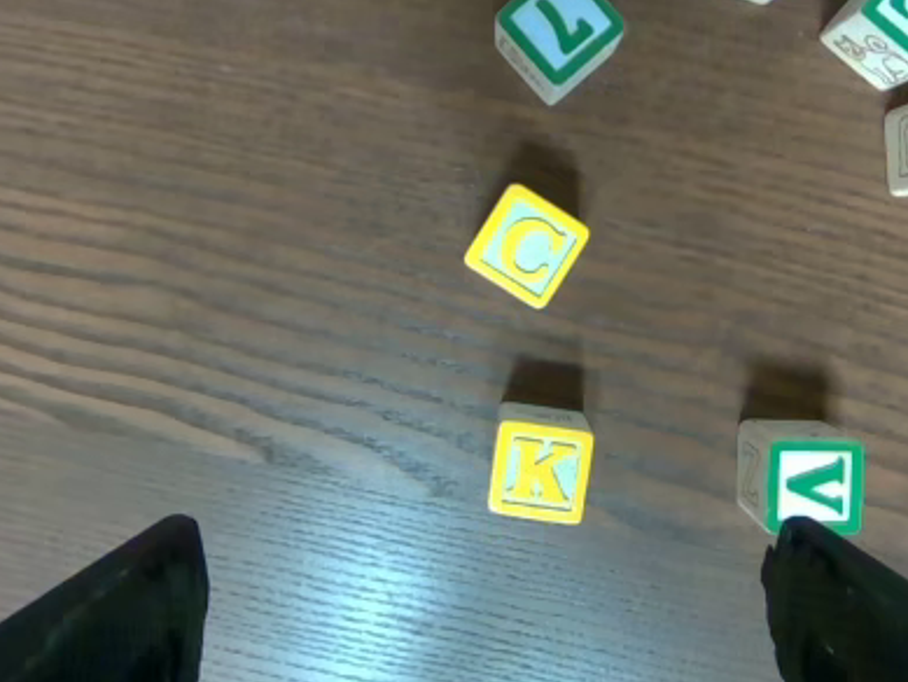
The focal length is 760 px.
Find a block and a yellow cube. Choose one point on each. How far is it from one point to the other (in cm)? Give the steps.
Block: pixel (897, 31), depth ≈ 23.1 cm
Yellow cube: pixel (533, 237), depth ≈ 23.6 cm
Offset in the image plane ≈ 12.8 cm
Depth offset = 23.6 − 23.1 = 0.5 cm
Straight-line distance = √(offset in the image plane² + depth offset²) = √(12.8² + 0.5²) = 12.8 cm
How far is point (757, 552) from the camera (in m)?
0.270
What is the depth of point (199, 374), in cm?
27.1
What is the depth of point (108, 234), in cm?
27.0
